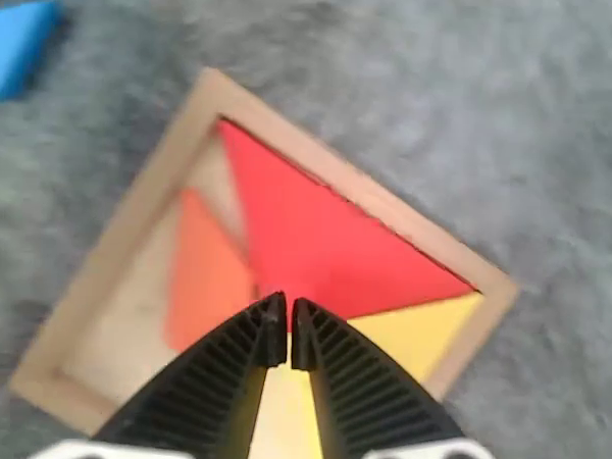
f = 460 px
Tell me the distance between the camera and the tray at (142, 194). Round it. 14 cm.
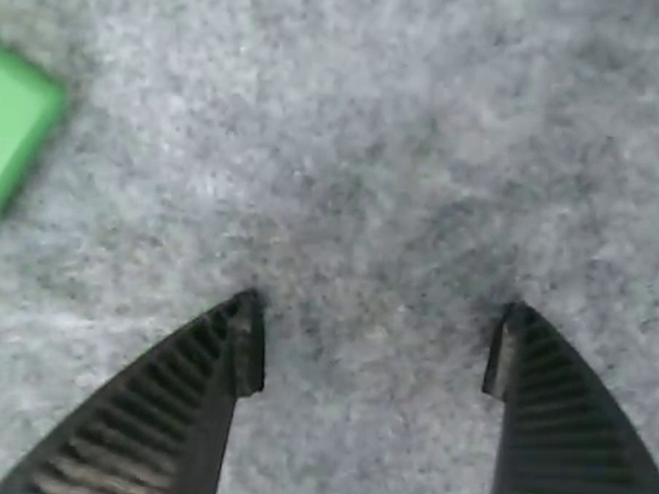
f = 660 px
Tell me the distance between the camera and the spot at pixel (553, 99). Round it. 11 cm.
